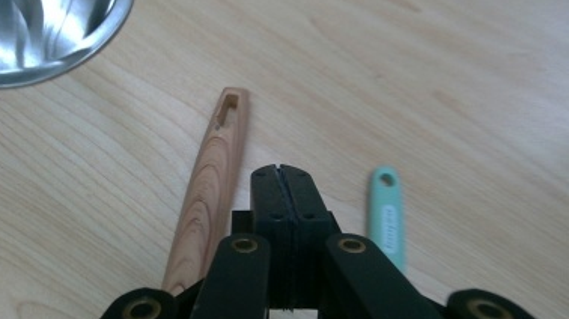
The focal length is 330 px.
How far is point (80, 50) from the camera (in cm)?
19.5
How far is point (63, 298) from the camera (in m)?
0.155
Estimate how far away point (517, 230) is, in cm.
17.3
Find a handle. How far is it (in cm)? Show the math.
Position in the image: (206, 188)
Edge pixels: (189, 186), (232, 198)
Size in the image = sqrt((232 - 189)^2 + (198 - 186)^2) = 45 px
True size: about 2.3 cm
Depth = focal length * true size / size in the image = 330 * 2.3 / 45 = 16.9 cm
